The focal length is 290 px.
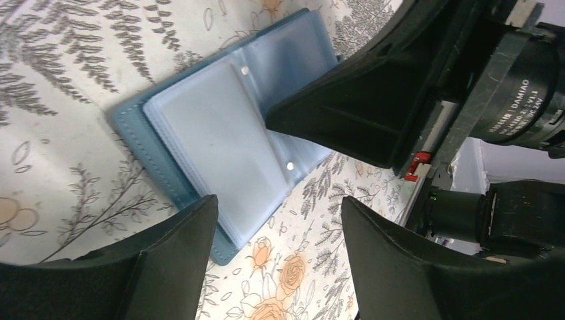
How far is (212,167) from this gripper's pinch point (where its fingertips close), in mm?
39

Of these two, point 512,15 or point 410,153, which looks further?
point 410,153

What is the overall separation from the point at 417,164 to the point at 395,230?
0.245 ft

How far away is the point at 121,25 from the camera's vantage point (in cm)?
12.9

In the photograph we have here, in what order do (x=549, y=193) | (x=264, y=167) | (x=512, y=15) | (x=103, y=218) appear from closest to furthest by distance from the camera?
(x=512, y=15) < (x=103, y=218) < (x=264, y=167) < (x=549, y=193)

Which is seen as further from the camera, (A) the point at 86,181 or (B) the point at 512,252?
(B) the point at 512,252

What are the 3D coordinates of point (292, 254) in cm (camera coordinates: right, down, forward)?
(0.7, 6.9, 21.6)

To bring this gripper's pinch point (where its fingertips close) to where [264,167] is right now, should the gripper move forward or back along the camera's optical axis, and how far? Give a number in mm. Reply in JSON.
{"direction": "forward", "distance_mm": 30}

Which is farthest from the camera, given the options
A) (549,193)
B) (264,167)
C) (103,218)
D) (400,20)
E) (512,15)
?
(549,193)

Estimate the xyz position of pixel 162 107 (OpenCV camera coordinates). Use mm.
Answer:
(-57, -26, 134)

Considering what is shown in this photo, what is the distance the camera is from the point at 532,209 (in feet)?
0.959

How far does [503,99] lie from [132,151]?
0.180 m

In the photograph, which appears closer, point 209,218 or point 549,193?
point 209,218

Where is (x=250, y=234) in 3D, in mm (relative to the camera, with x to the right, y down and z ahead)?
(-20, 43, 173)

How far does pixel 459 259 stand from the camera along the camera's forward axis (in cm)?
6.6

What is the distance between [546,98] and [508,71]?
0.078 feet

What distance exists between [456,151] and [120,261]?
15.4 cm

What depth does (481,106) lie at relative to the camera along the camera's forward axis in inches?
5.19

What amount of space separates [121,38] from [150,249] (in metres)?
0.104

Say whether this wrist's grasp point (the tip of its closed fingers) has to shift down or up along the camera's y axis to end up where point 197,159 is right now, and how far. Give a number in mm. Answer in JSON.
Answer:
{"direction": "up", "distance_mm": 21}

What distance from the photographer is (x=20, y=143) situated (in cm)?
10.7

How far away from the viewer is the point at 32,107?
109 mm

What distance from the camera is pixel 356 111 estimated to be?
164mm

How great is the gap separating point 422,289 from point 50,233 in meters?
0.135

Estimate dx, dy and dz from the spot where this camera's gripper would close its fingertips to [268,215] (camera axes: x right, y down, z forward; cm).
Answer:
(-0.8, 1.5, 3.7)

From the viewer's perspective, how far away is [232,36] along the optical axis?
0.561 feet

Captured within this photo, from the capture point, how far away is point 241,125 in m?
0.166
